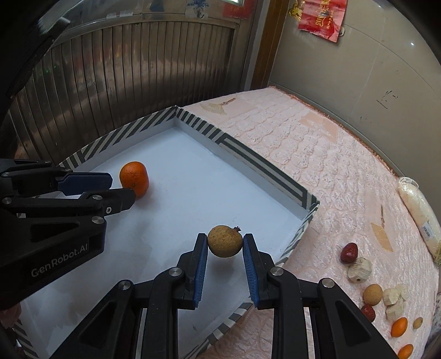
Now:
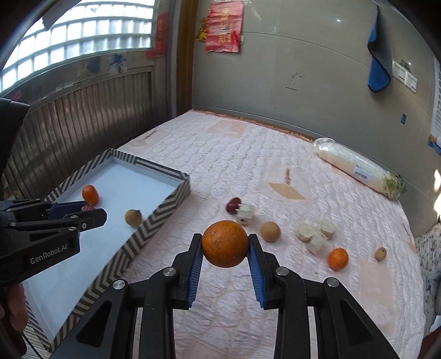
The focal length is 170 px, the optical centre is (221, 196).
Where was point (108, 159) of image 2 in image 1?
[169, 121]
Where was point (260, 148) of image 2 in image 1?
[357, 168]
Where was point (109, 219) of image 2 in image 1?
[165, 237]
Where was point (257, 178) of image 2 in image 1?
[361, 212]
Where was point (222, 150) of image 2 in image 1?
[324, 156]
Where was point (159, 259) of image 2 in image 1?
[256, 329]
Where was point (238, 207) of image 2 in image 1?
[357, 261]
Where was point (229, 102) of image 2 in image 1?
[313, 92]
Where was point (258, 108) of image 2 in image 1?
[343, 110]
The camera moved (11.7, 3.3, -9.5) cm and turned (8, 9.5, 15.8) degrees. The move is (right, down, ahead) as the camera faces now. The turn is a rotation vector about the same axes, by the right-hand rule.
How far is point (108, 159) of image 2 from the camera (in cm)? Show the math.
Match in image 1: (169, 121)
Lens distortion: too large to triangulate
Depth ≈ 31.3 cm
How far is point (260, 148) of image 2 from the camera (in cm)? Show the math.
Match in image 1: (357, 168)
Lens distortion: too large to triangulate
Depth ≈ 41.9 cm
